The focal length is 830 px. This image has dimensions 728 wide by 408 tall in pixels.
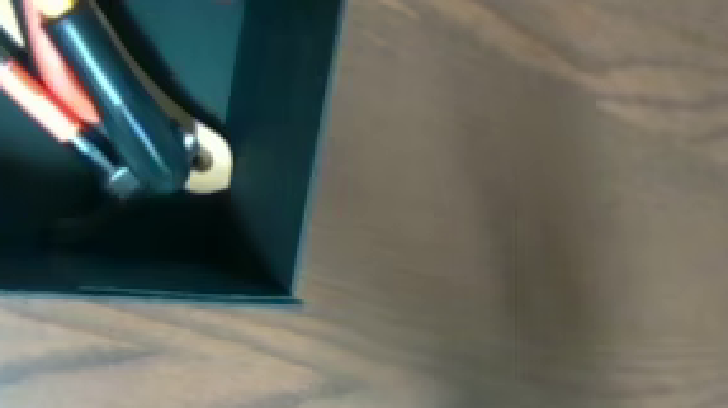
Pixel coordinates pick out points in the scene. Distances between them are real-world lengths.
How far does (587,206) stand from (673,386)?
0.16 m

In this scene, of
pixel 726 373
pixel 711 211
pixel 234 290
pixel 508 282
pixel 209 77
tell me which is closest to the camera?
pixel 234 290

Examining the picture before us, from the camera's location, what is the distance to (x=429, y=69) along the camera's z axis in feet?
1.35

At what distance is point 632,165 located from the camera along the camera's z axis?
512mm

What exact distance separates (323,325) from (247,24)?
0.15 metres

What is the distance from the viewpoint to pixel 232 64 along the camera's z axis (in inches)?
13.48

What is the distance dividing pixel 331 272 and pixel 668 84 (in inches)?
10.22

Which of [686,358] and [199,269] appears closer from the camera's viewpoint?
[199,269]

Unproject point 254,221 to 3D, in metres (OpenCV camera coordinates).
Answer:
(-0.042, 0.007, 0.314)

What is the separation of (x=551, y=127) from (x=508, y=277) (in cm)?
8.6

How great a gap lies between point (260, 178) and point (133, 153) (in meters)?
0.05

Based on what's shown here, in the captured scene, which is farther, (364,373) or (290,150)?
(364,373)

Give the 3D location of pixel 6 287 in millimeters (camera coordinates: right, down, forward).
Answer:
(-103, 24, 228)

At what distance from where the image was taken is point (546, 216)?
47.6cm

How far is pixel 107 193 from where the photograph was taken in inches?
12.51

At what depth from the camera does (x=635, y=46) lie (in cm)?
49.7

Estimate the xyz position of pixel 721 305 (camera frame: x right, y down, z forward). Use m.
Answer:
(0.242, 0.069, 0.590)

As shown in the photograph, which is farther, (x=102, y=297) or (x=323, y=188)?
(x=323, y=188)

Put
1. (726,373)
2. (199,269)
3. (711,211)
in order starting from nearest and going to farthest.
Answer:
(199,269) < (711,211) < (726,373)

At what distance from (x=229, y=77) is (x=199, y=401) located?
0.473 ft

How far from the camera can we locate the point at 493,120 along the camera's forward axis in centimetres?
44.1

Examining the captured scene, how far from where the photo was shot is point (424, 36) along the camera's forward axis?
1.330 feet

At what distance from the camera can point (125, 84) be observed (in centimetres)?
27.0
